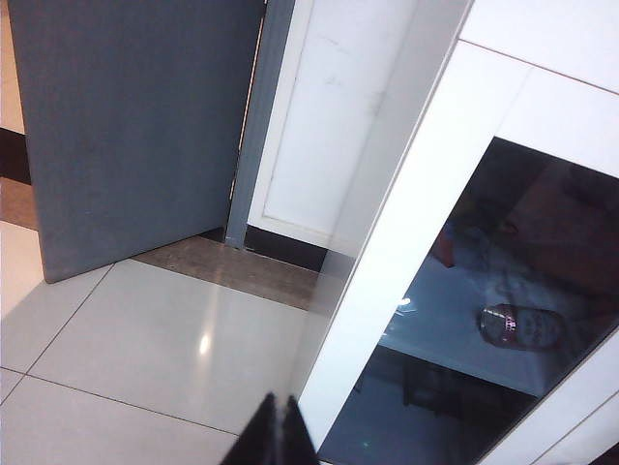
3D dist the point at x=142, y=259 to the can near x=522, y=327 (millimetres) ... 1021
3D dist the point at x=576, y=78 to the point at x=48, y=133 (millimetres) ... 892
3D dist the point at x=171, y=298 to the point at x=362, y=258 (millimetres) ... 803
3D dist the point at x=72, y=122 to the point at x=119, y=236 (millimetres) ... 360
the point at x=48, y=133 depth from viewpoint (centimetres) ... 86.2
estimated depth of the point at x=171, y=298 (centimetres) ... 118.9
